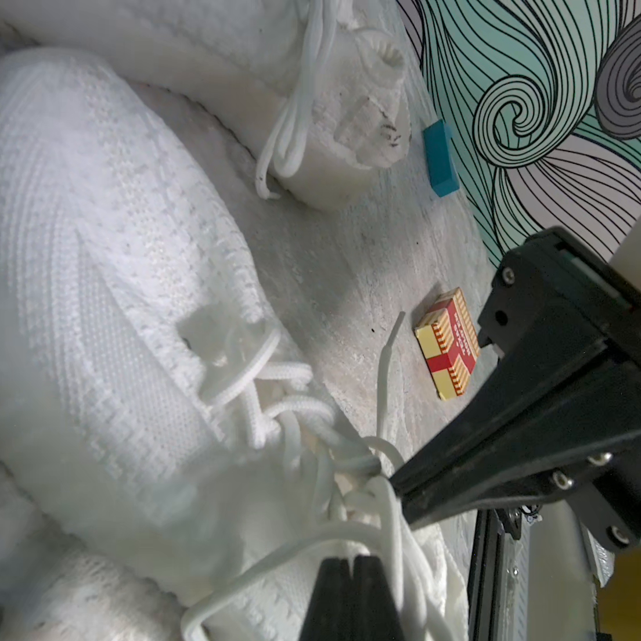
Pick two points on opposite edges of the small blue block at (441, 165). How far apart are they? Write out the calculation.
True size ≈ 8.1 cm
Edge pixels: (434, 123), (446, 195)
Apparent size = √((446 - 434)² + (195 - 123)²) = 73 px
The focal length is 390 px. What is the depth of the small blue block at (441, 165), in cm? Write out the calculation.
Distance = focal length · true size / apparent size = 390 · 8.1 / 73 = 43.3 cm
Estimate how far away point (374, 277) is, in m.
0.292
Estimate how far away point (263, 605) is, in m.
0.115
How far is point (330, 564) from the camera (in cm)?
9.2
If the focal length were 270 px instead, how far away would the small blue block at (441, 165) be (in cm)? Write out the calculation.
Distance = focal length · true size / apparent size = 270 · 8.1 / 73 = 30.0 cm
